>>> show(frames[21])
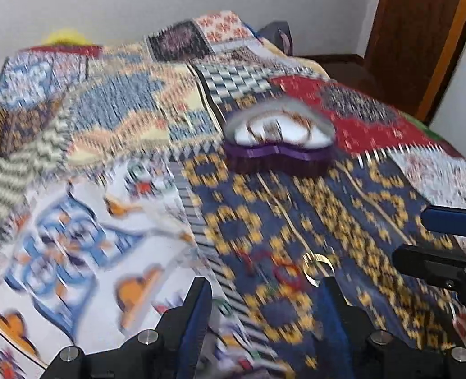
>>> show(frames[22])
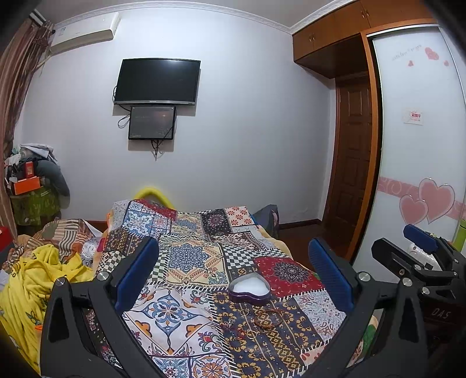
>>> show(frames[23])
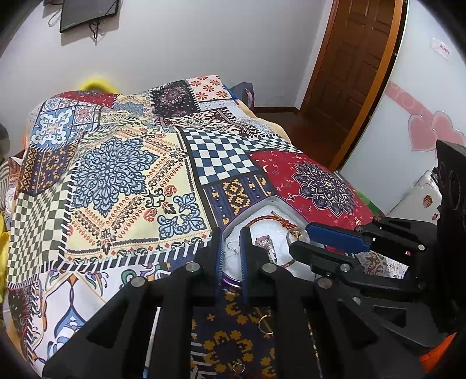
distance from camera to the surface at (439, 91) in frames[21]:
89 centimeters.
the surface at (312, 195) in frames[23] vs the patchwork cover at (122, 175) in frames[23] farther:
The surface at (312, 195) in frames[23].
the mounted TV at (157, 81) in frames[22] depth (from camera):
122 centimeters.
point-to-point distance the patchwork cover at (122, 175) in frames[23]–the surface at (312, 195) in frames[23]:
25 centimeters.
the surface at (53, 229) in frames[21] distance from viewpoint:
16 centimeters.
